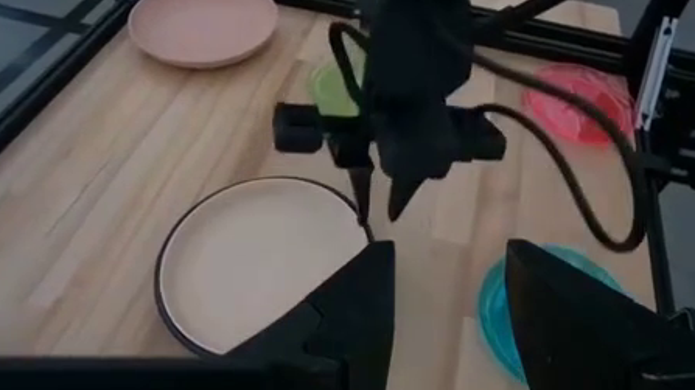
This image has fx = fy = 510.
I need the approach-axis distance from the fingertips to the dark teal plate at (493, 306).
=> 33 cm.
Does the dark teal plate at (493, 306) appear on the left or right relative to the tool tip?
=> Right.
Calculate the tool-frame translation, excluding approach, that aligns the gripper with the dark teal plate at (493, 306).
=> Right: 7 cm / down: 23 cm.
